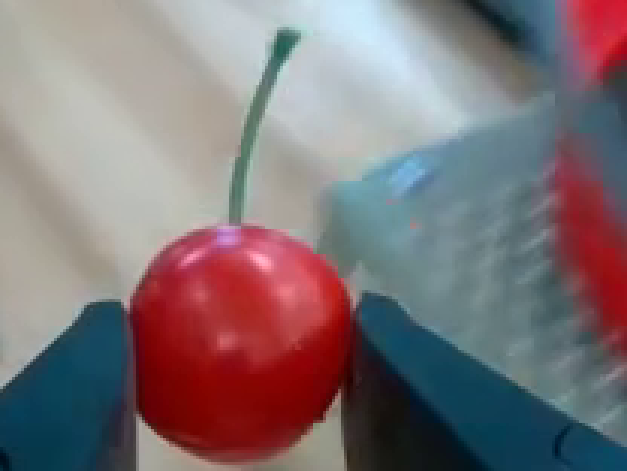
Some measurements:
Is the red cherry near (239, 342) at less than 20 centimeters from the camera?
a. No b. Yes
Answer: b.
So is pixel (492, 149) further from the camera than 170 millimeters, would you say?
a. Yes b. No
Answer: a.
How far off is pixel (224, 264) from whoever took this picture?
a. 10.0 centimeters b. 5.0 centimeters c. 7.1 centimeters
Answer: a.
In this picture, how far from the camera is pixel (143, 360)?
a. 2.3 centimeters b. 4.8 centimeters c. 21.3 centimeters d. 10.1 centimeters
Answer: d.
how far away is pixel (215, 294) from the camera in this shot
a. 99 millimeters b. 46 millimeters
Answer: a.
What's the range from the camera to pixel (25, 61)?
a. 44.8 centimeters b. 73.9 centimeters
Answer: a.
